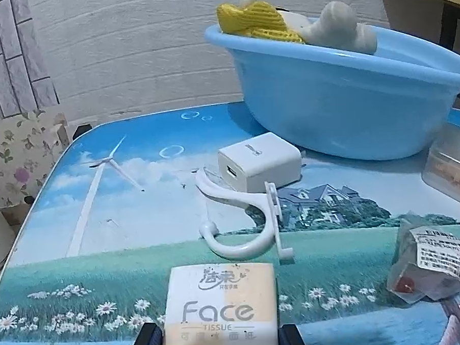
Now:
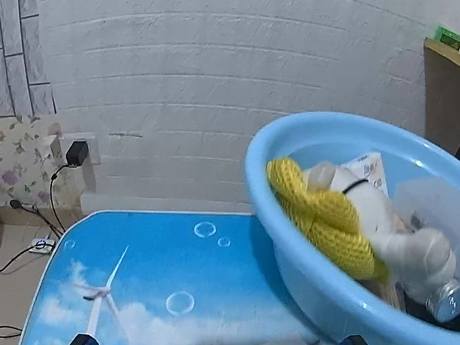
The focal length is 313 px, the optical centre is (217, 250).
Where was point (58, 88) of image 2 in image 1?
[58, 80]
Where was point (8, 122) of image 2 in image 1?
[15, 120]
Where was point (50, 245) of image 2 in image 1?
hidden
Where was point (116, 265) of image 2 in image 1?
[117, 144]
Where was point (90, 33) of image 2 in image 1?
[80, 26]
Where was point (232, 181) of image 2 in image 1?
hidden
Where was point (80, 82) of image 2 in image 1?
[78, 71]
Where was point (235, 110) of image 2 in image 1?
[220, 72]
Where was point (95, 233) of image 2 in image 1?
[101, 134]
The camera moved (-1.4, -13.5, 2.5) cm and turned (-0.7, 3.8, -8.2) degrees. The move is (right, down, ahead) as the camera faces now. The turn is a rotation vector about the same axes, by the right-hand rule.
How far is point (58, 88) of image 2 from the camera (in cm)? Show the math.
In image 1: (58, 80)
Lens distortion: too large to triangulate
Depth ≈ 63.6 cm
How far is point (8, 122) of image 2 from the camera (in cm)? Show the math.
In image 1: (15, 120)
Lens distortion: too large to triangulate
Depth ≈ 70.0 cm
